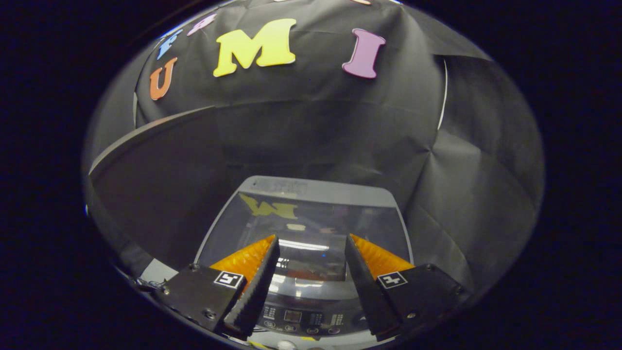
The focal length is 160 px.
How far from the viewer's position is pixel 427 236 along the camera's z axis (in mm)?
444

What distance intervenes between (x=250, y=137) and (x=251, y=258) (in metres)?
0.454

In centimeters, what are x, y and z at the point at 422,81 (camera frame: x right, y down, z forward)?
(32.6, -33.5, 29.5)

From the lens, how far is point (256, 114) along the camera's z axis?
411mm

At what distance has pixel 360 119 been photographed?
1.396 feet

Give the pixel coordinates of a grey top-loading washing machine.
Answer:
(320, 190)

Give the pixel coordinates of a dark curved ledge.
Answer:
(146, 133)

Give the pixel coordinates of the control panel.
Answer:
(301, 318)

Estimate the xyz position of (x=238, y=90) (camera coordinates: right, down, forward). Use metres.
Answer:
(-0.229, -0.293, 0.351)

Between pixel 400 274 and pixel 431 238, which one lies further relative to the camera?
pixel 431 238

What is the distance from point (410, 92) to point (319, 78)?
0.920 ft

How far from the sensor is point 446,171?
1.225ft

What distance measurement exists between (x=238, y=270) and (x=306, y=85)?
45.6cm

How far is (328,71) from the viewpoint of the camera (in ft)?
1.078

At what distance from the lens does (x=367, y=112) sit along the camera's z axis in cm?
40.9

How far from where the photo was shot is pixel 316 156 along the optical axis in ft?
1.669

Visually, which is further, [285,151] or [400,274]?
[285,151]

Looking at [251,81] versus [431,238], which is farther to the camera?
[431,238]

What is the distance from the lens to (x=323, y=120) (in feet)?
1.418

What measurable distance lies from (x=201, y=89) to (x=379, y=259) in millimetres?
625
